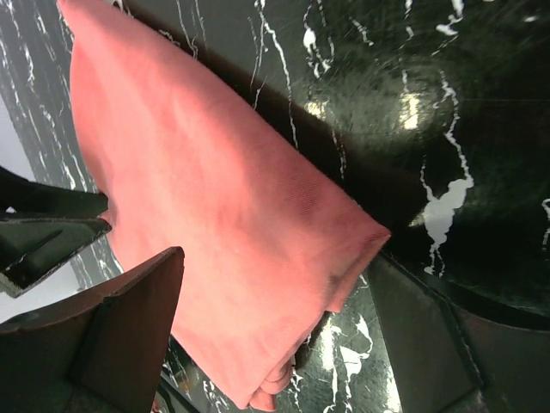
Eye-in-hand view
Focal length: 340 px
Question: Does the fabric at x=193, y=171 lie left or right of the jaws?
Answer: left

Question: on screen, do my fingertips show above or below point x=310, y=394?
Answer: above

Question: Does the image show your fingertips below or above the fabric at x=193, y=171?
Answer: below

